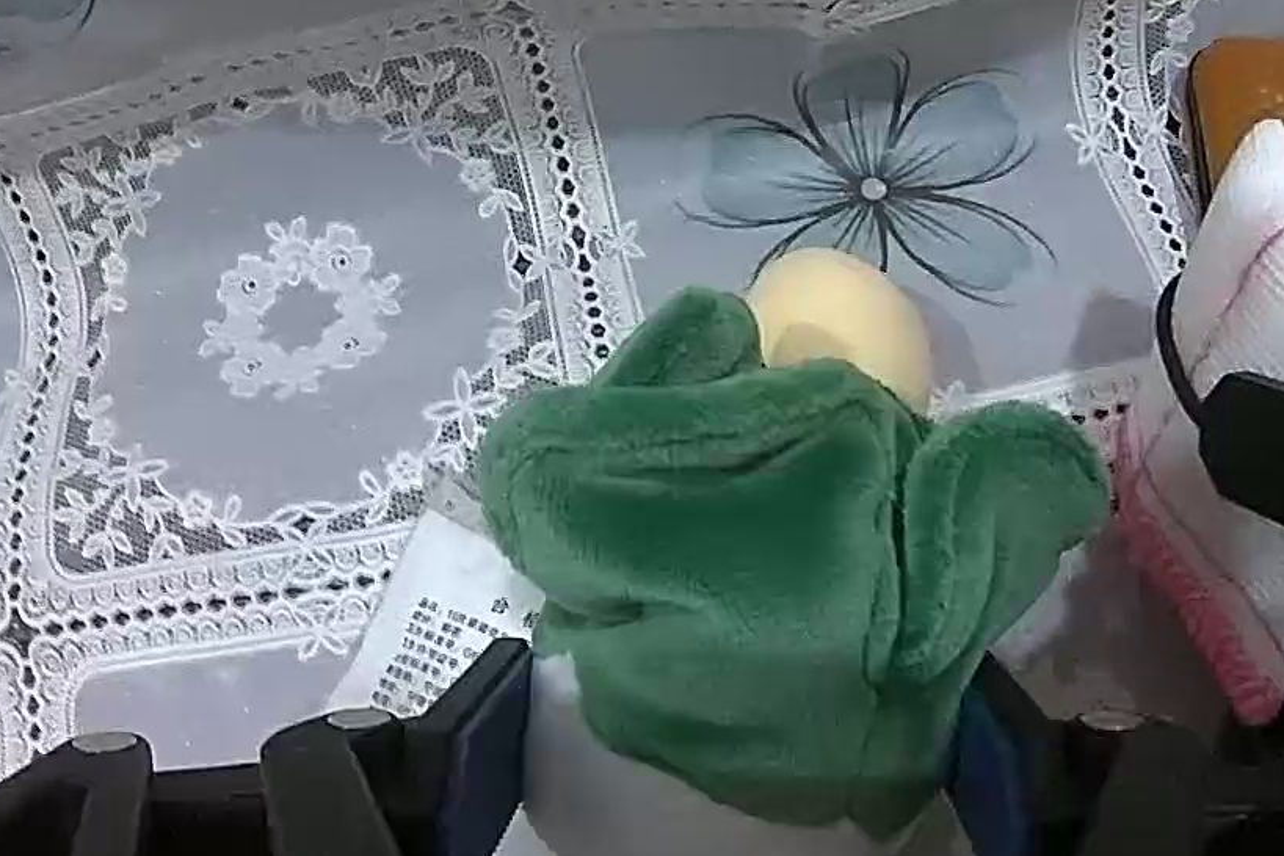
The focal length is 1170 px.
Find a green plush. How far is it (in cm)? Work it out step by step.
Pixel: (781, 571)
Endpoints: (483, 447), (985, 648)
Size in the image = sqrt((985 - 483)**2 + (648 - 447)**2) = 541 px
Actual size ~ 5.5 cm
Distance from the camera = focal length * actual size / size in the image = 1170 * 5.5 / 541 = 11.9 cm
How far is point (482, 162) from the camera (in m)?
0.233
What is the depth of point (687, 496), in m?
0.111
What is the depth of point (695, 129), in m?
0.237
